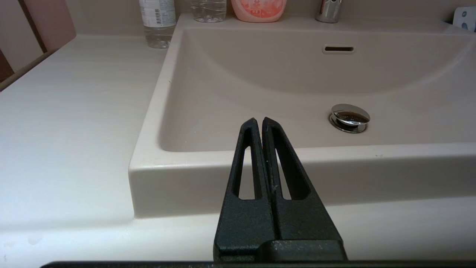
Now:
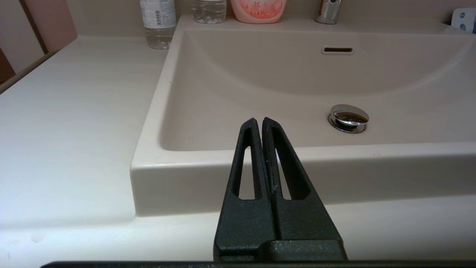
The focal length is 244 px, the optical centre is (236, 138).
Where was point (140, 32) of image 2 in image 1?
[139, 31]
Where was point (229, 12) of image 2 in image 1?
[229, 11]
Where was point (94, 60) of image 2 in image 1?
[93, 59]
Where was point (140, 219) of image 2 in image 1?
[139, 220]
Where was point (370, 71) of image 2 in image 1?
[371, 70]
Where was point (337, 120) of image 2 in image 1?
[337, 119]
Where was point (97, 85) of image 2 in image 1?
[96, 85]
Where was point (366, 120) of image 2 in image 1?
[367, 119]
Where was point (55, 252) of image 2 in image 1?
[52, 254]
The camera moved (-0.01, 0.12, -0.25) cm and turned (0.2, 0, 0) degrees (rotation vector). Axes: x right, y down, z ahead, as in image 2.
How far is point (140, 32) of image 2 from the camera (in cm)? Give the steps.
Same point in image 1: (139, 31)
Lens distortion: small
With the camera's turn undone = (139, 31) rotated by (-0.2, 0, 0) degrees = (139, 32)
Disparity in x = 139 - 140 = -1 px, too small to triangulate
Depth ≈ 50.3 cm
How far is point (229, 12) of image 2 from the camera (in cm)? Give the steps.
Same point in image 1: (229, 11)
Lens distortion: small
With the camera's turn undone = (229, 11) rotated by (-0.2, 0, 0) degrees = (229, 12)
Disparity in x = 229 - 229 = 0 px, too small to triangulate
Depth ≈ 47.2 cm
